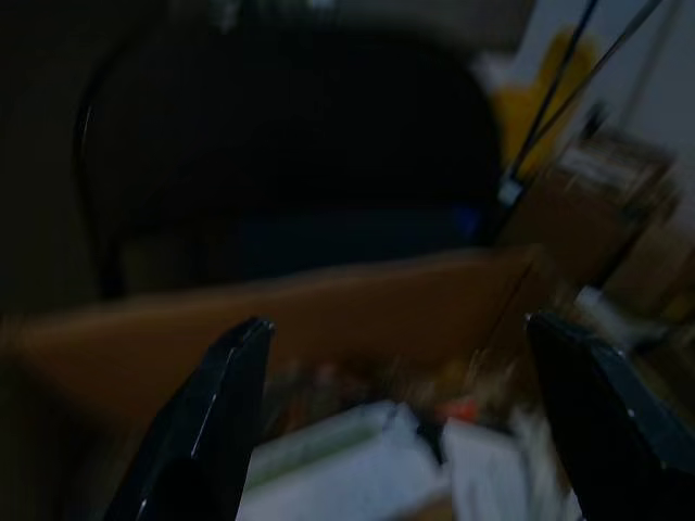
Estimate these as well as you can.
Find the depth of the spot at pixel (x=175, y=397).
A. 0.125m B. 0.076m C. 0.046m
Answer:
B
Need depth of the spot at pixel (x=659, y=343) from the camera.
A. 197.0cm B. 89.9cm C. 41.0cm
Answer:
B
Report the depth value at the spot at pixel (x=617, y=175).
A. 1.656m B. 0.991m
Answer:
B
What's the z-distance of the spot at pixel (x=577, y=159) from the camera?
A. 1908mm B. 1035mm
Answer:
B
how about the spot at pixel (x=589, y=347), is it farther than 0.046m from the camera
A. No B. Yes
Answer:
B
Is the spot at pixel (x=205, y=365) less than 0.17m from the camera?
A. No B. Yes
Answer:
B
